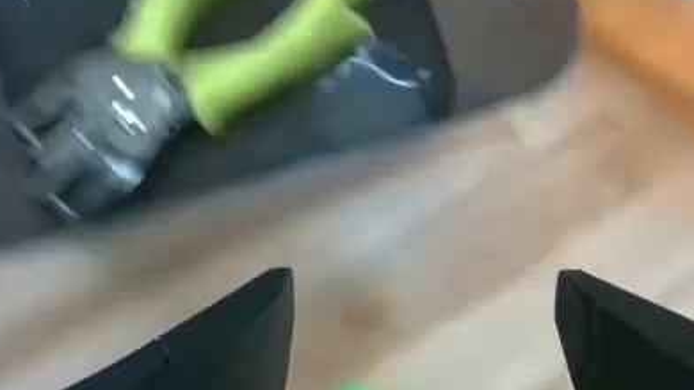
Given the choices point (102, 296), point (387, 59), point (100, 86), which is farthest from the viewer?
point (387, 59)

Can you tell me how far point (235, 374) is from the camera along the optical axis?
0.076m

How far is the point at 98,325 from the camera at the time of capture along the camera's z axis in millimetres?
227

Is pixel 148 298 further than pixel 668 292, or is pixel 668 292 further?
pixel 668 292

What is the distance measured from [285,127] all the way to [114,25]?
7.9 cm

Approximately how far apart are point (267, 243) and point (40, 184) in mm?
86

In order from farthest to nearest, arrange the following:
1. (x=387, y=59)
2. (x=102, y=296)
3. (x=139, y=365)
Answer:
(x=387, y=59) → (x=102, y=296) → (x=139, y=365)

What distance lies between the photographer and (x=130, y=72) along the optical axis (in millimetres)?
202

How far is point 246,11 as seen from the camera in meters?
0.239

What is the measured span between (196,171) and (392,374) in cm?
11.5

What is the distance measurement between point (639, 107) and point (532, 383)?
139 millimetres

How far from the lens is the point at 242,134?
22.7cm

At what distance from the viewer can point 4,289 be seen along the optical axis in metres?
0.223

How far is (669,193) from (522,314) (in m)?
0.095

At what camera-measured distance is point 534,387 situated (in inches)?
9.82

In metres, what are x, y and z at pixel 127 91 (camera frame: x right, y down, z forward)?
(-0.076, -0.036, 0.202)

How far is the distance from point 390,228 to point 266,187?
55 millimetres

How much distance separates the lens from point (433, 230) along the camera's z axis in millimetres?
249

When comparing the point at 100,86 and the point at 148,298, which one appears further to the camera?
the point at 148,298

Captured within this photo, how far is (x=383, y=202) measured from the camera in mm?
247

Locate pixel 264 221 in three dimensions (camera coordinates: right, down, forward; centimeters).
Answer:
(-3.4, 1.1, 24.0)

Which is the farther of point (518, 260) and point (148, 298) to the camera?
point (518, 260)

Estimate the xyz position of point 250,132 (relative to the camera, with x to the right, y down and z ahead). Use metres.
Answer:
(-0.038, -0.024, 0.228)
